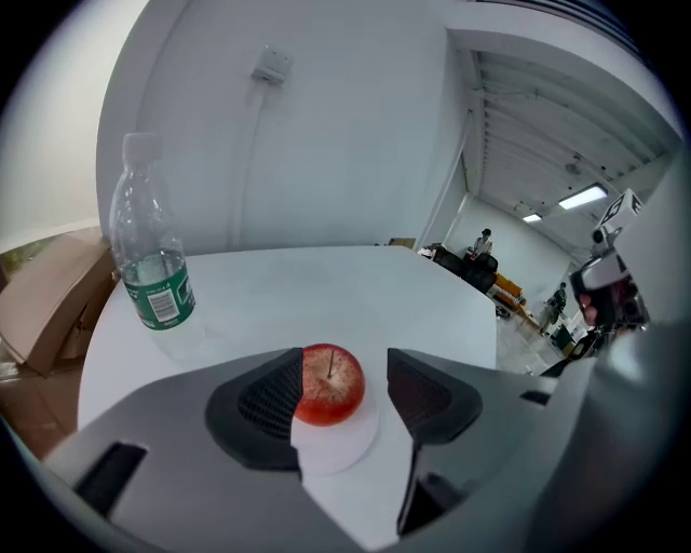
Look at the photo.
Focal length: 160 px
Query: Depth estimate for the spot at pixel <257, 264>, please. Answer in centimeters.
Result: About 35.4cm from the camera.
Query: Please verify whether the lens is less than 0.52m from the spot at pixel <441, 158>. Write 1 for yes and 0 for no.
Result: 0
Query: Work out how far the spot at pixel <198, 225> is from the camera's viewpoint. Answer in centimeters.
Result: Depth: 32.1cm.
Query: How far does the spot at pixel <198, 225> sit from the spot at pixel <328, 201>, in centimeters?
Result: About 44.7cm, straight-line.
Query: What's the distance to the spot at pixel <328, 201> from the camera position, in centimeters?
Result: I'd estimate 60.2cm.
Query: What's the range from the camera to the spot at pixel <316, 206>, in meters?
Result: It's about 0.578m away.
